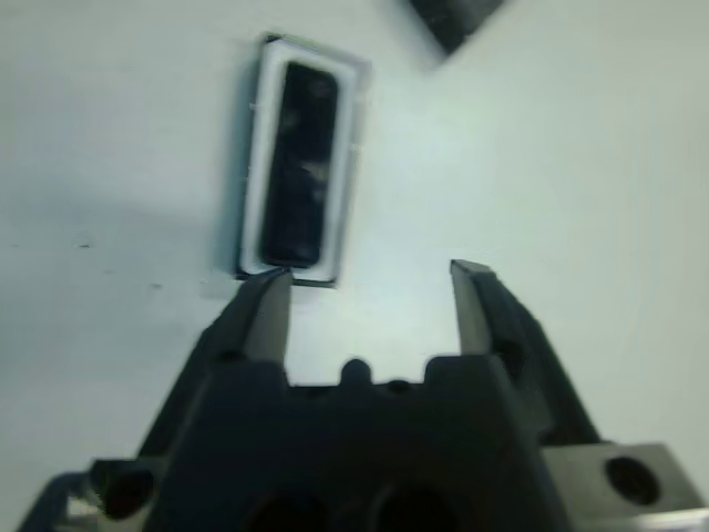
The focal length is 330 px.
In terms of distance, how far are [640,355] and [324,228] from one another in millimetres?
320

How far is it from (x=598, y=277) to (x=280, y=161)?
0.261m

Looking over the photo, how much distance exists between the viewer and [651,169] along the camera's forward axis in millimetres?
273

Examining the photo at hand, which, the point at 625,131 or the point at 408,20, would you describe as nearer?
the point at 408,20

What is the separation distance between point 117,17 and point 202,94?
0.044 metres

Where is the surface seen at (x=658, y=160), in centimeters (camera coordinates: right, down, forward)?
(24.9, -10.5, 27.4)

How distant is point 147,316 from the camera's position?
155 millimetres

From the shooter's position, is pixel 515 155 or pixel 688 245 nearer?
pixel 515 155

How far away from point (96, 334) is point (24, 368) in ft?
0.104

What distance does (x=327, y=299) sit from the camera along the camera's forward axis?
187mm

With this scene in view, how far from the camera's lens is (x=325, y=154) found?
15.6 cm

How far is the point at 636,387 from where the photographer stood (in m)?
0.303

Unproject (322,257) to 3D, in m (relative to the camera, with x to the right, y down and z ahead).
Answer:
(-0.021, -0.013, 0.161)

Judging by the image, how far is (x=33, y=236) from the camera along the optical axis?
0.136 m

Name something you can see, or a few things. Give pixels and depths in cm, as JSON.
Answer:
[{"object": "lid", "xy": [453, 19], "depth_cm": 16.7}]

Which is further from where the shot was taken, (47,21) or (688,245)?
(688,245)

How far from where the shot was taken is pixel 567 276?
9.98 inches

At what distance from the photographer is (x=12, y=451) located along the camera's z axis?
0.458 feet
